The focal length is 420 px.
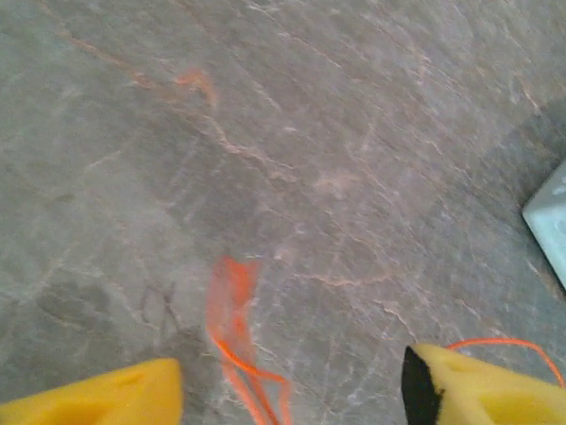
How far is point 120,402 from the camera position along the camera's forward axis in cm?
7.1

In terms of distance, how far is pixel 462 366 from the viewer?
3.08 inches

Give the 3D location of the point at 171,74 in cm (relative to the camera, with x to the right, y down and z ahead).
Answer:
(-4.6, -5.7, 17.3)

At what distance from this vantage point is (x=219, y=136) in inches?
6.96

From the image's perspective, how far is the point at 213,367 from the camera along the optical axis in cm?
15.6

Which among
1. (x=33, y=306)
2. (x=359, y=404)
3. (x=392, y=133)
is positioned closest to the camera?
(x=33, y=306)

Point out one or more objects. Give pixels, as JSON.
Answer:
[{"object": "orange cable", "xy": [235, 343]}]

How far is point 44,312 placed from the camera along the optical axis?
0.135 metres

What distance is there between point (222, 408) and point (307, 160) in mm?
110

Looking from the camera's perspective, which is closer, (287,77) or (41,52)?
(41,52)

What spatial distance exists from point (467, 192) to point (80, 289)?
0.205m

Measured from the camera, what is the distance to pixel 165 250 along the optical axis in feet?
0.514

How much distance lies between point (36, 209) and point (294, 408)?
0.398ft

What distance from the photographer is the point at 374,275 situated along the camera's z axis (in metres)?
0.198

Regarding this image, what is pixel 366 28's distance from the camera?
232mm

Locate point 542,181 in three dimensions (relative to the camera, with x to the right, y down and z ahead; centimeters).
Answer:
(17.4, -2.1, 27.8)

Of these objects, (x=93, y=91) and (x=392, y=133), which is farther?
(x=392, y=133)
